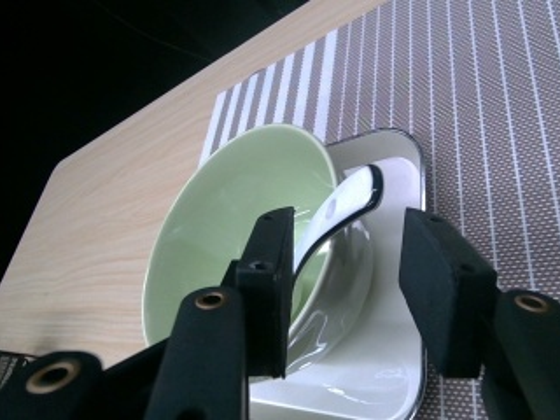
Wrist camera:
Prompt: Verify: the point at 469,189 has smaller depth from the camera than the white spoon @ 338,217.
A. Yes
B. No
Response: B.

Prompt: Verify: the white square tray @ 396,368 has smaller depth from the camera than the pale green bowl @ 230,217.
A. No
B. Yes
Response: B.

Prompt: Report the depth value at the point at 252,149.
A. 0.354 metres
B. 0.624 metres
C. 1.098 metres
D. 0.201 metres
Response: D.

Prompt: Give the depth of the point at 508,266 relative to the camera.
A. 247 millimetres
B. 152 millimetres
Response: B.

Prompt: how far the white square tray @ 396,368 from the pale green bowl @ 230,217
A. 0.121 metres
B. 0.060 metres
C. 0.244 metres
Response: A.

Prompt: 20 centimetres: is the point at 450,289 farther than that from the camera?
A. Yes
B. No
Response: B.

